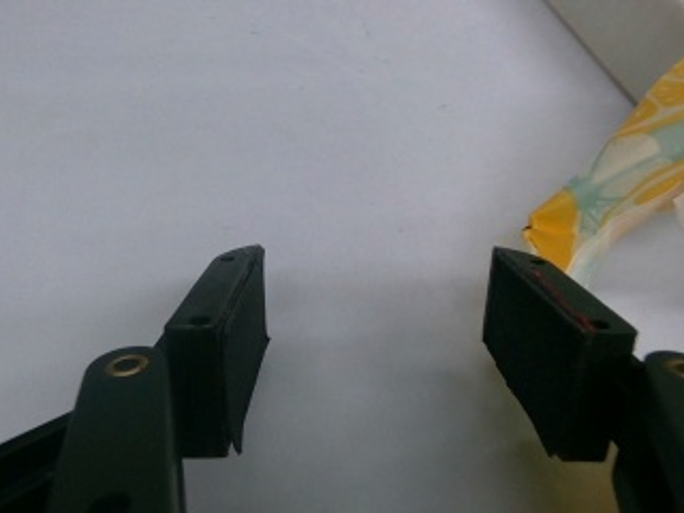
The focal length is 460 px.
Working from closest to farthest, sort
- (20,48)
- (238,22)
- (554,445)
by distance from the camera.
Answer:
(554,445) < (20,48) < (238,22)

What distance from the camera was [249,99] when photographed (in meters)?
0.161

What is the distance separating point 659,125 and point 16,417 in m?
0.160

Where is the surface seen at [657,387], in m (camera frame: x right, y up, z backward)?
(0.042, -0.018, -0.062)

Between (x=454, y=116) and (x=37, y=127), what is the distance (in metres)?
0.140

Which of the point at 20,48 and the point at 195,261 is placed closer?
the point at 195,261

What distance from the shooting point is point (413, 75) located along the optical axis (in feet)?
0.592

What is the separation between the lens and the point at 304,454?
98 millimetres

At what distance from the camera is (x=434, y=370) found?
112 mm

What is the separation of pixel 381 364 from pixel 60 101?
13.4 cm

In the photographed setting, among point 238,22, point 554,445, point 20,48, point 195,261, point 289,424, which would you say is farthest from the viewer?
point 238,22

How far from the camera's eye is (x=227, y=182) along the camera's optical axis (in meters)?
0.138

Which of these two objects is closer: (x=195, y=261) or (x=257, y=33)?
(x=195, y=261)

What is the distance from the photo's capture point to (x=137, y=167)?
13.7 cm

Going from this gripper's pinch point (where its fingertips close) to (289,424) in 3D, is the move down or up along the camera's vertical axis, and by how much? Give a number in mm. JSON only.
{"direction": "down", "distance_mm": 30}

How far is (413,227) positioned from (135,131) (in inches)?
3.66

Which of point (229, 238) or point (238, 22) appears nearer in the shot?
point (229, 238)

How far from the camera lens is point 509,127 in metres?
0.169

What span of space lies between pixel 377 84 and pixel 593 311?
0.128m

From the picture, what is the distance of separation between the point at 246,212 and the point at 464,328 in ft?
0.222

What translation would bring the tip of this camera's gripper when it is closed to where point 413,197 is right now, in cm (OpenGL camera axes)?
(1.4, 2.5, -3.1)

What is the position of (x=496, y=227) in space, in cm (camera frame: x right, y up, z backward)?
(4.7, 0.9, -14.1)

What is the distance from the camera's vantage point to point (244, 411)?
79mm

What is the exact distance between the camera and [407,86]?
17.6 centimetres

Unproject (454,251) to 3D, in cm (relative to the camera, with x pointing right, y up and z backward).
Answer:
(3.2, 0.2, -13.4)

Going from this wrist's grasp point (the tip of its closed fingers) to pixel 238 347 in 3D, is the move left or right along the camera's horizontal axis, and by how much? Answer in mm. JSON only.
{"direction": "left", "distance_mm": 24}

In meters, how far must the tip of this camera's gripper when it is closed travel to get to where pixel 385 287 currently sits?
0.012
